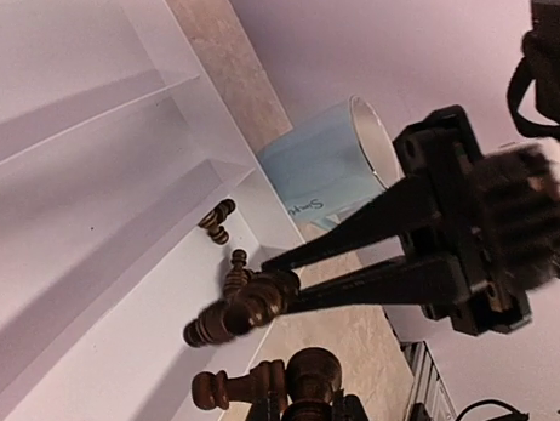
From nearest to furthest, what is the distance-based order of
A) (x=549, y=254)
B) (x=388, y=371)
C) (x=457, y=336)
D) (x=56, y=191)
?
(x=549, y=254) → (x=56, y=191) → (x=388, y=371) → (x=457, y=336)

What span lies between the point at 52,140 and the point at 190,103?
12.0cm

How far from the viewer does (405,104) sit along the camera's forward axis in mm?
489

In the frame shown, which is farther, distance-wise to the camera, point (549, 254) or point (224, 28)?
point (224, 28)

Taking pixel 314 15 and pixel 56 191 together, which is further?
pixel 314 15

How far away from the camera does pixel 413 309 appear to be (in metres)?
0.59

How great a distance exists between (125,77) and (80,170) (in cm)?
8.8

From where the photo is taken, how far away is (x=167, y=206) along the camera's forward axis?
0.889 feet

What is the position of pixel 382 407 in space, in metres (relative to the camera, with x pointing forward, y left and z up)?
(0.430, -0.111, -0.217)

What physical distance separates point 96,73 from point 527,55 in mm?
257

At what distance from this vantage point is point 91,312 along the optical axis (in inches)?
7.69

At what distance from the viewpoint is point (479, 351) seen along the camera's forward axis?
1.890ft

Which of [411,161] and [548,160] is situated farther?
[411,161]

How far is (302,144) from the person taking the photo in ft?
1.04

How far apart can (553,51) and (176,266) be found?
24.1 cm

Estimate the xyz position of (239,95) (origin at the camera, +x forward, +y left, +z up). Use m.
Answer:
(0.398, 0.039, 0.110)

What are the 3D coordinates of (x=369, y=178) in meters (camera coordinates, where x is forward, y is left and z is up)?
(0.297, -0.063, 0.022)

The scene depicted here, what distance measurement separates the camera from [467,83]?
449mm

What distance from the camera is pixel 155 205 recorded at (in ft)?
0.86

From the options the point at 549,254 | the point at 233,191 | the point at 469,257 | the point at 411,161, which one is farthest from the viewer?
the point at 233,191

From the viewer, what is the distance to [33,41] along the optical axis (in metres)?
0.22

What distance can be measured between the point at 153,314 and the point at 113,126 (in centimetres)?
11.9
